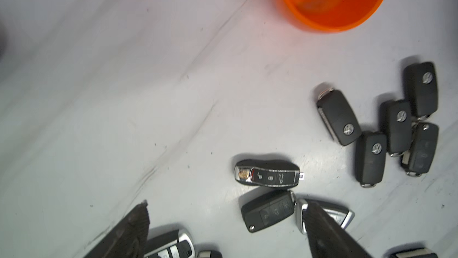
In terms of width, is the grey-and-black plastic car key located at <334, 109> smaller than 0.6 inches?
(1) No (2) Yes
1
Picture-wise, does getting the chrome-and-black car key located at <416, 159> to the grey-and-black plastic car key located at <334, 109> require moving it down or up?
(1) down (2) up
2
Which is it in the photo: is the chrome-and-black car key located at <416, 159> to the left or to the right of the grey-and-black plastic car key located at <334, 109>?
(1) left (2) right
2
